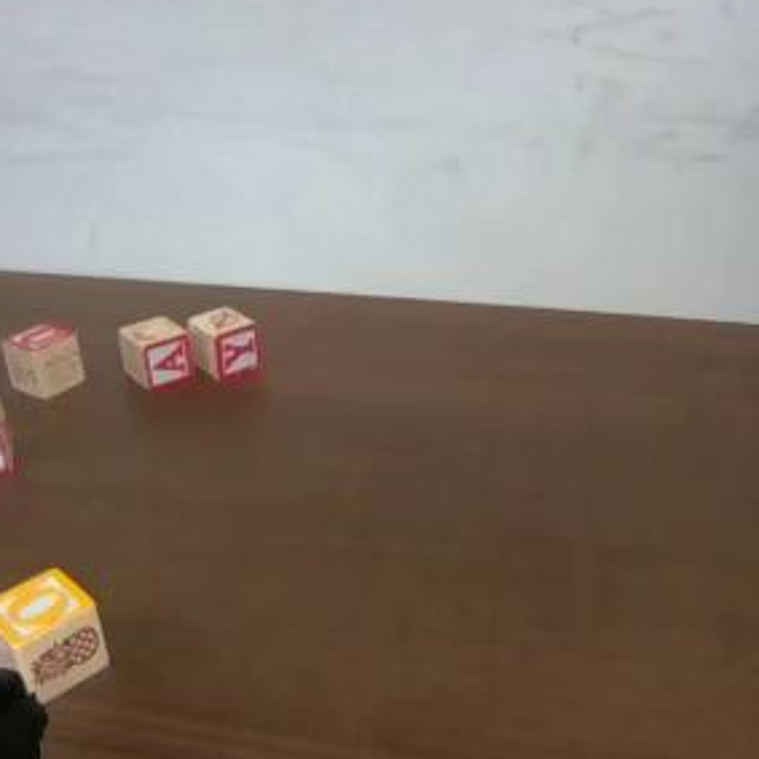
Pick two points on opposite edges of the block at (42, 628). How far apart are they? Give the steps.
True span ≈ 4.1 cm
Endpoints: (21, 586), (72, 687)
Apparent span = √((72 - 21)² + (687 - 586)²) = 113 px
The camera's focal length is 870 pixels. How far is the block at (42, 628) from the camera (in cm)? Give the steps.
Depth = focal length × true span / apparent span = 870 × 4.1 / 113 = 31.6 cm
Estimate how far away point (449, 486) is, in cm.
43.0
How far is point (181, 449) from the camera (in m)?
0.454
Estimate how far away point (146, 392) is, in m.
0.505
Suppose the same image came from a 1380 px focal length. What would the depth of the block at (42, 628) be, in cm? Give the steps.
Depth = focal length × true span / apparent span = 1380 × 4.1 / 113 = 50.1 cm
